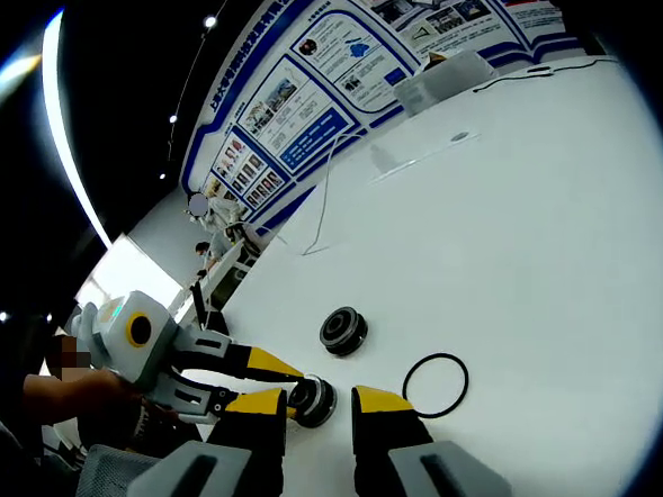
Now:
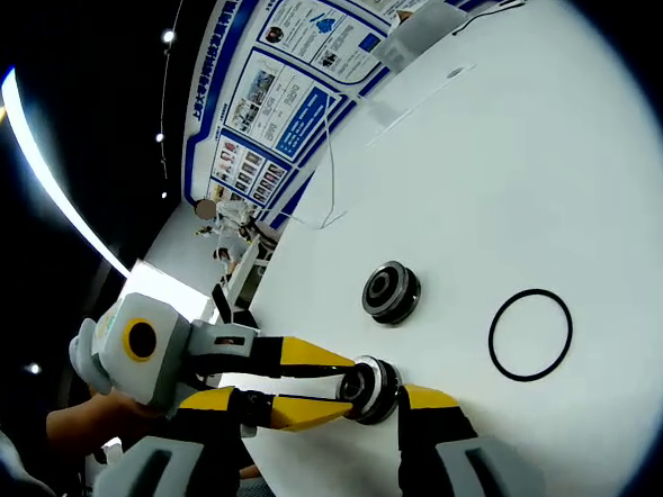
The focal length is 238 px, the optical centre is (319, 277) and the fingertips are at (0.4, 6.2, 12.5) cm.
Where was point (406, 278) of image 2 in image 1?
[356, 322]
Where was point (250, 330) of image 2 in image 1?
[226, 337]
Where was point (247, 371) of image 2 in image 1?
[218, 370]
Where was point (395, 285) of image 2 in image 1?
[347, 326]
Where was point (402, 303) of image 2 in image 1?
[349, 341]
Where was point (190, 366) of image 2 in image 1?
[171, 358]
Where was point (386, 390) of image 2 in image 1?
[323, 403]
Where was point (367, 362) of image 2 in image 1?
[313, 379]
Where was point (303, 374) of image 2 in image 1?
[262, 379]
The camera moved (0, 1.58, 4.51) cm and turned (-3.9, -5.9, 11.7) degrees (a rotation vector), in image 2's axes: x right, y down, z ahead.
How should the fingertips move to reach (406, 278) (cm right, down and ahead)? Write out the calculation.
Match in image 1: (356, 322)
Lens distortion: too large to triangulate
Depth by eye: about 14.7 cm
Right of the camera: about 5.6 cm
Down from the camera: about 0.0 cm
From the fingertips = (right, down, depth) - fingertips = (5.6, 0.0, 14.7) - (0.4, 6.2, 12.5) = (5.2, -6.2, 2.2) cm
Would the fingertips close on that exact spot? no
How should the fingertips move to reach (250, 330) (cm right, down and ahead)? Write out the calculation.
Match in image 1: (226, 337)
Lens distortion: too large to triangulate
Depth by eye: about 16.3 cm
Right of the camera: about -5.0 cm
Down from the camera: about 3.8 cm
From the fingertips = (right, down, depth) - fingertips = (-5.0, 3.8, 16.3) - (0.4, 6.2, 12.5) = (-5.4, -2.4, 3.8) cm
Would the fingertips close on that exact spot? no
